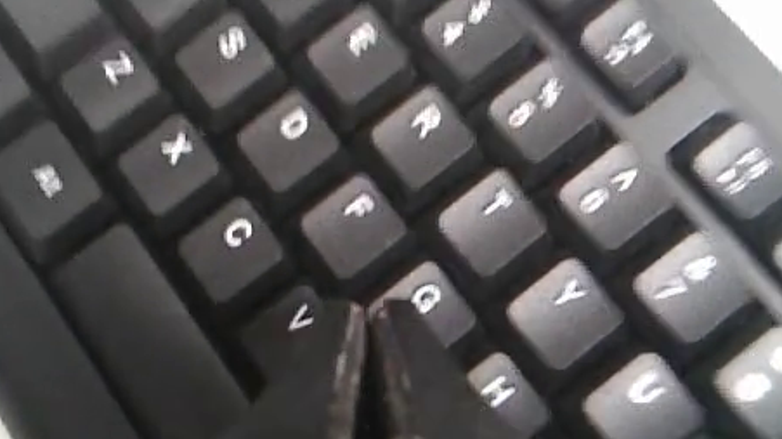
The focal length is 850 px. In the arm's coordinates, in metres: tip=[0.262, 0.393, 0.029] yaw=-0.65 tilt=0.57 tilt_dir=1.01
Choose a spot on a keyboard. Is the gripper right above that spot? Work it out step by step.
Keyboard: at (226, 59)
Going straight down, the gripper lands at: (369, 400)
Gap right in the image: about -0.026 m
Gap up in the image: about 0.059 m
Image right, in the arm's axes = (cos(yaw), sin(yaw)) = (cos(-0.65), sin(-0.65)) = (0.796, -0.605)
Image up, in the arm's axes = (-sin(yaw), cos(yaw)) = (0.605, 0.796)
Move = gap right * image right + gap up * image up = -0.026 * (0.796, -0.605) + 0.059 * (0.605, 0.796) = (0.015, 0.063) m
Target = tip + move = (0.262, 0.393) + (0.015, 0.063) = (0.277, 0.456) m
Length of the move = sqrt(0.015^2 + 0.063^2) = 0.065 m
Lined up (within 0.02 m)? 0.065 >= 0.02, so no
